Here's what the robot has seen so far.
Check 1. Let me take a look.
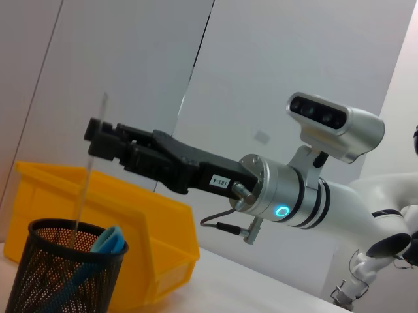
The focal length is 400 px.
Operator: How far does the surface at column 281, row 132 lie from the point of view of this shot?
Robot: 0.826 meters
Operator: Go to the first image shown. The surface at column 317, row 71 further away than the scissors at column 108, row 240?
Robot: Yep
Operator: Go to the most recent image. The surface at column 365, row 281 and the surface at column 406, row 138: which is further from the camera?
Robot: The surface at column 406, row 138
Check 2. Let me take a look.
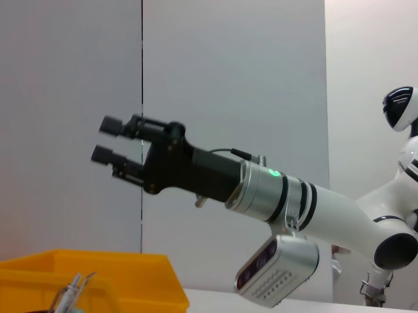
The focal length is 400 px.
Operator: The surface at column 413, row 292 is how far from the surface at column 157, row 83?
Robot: 2.062 meters
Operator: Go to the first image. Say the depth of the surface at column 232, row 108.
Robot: 0.858 meters
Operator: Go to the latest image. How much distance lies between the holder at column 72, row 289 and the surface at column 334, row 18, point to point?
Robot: 2.475 meters
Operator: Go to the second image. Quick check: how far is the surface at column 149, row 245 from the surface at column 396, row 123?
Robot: 1.530 meters
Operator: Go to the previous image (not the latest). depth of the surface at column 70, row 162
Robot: 0.623 meters
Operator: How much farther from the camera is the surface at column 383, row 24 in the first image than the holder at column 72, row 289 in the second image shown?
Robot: 0.426 meters
